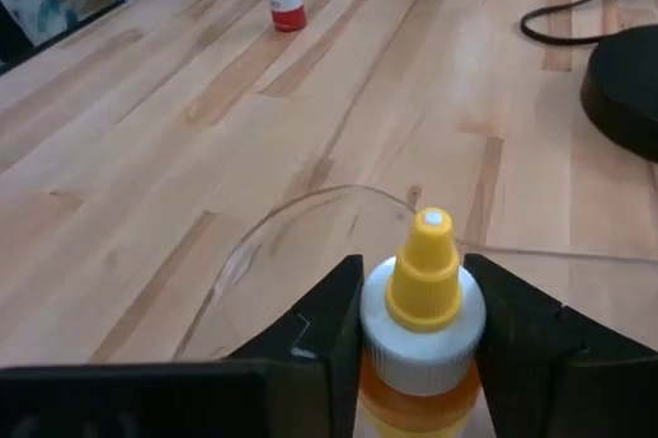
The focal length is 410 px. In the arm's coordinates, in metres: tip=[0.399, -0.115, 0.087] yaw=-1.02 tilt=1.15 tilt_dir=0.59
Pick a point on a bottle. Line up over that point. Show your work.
Bottle: pixel (423, 309)
Where the gripper would land: (427, 404)
Gap right in the picture ≈ -0.001 m
Gap up in the picture ≈ -0.023 m (as if seen from straight overhead; perspective puts the point's pixel above the landing spot)
Picture right, in the arm's axes = (cos(yaw), sin(yaw)) = (cos(-1.02), sin(-1.02)) = (0.523, -0.852)
Picture up, in the arm's axes = (-sin(yaw), cos(yaw)) = (0.852, 0.523)
Move = gap right * picture right + gap up * picture up = -0.001 * (0.523, -0.852) + (-0.023) * (0.852, 0.523) = (-0.020, -0.011) m
Target = tip + move = (0.399, -0.115) + (-0.020, -0.011) = (0.379, -0.126) m
Length of the move = sqrt((-0.020)^2 + (-0.011)^2) = 0.023 m
Lined up before moving (within 0.02 m)? 0.023 >= 0.02, so no
